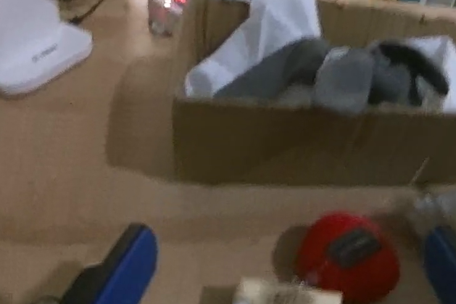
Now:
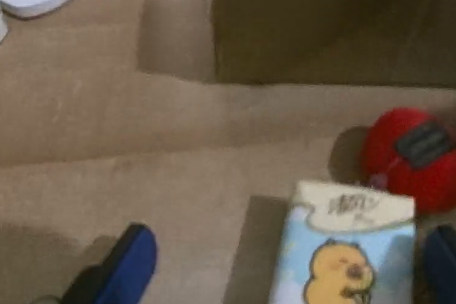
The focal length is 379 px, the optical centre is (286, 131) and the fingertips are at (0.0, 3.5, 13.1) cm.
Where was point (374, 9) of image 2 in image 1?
[313, 129]
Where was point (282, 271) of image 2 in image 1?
out of view
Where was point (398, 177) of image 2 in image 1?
[329, 275]
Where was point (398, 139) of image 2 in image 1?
[331, 243]
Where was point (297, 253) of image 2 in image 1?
out of view
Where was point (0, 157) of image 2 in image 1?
out of view
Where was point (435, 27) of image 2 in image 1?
[369, 140]
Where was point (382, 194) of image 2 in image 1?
[314, 290]
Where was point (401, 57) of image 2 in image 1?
[341, 163]
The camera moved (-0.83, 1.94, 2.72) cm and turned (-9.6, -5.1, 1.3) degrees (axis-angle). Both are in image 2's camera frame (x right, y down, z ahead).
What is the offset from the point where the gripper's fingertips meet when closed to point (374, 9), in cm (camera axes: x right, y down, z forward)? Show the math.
Same point in image 1: (313, 129)
Lens distortion: too large to triangulate
Depth by eye ≈ 15.4 cm
Right of the camera ≈ 3.8 cm
Down from the camera ≈ -5.2 cm
From the fingertips = (right, down, depth) − fingertips = (3.8, -5.2, 15.4) − (0.0, 3.5, 13.1) = (3.8, -8.7, 2.3) cm
Would closing now pinch that exact spot? no
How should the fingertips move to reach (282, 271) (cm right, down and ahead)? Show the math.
Same point in image 1: out of view, so can't triangulate
Depth by eye ≈ 11.1 cm
Right of the camera ≈ -0.1 cm
Down from the camera ≈ 4.3 cm
From the fingertips = (right, down, depth) − fingertips = (-0.1, 4.3, 11.1) − (0.0, 3.5, 13.1) = (-0.1, 0.8, -2.0) cm
Would closing now pinch that exact spot? yes
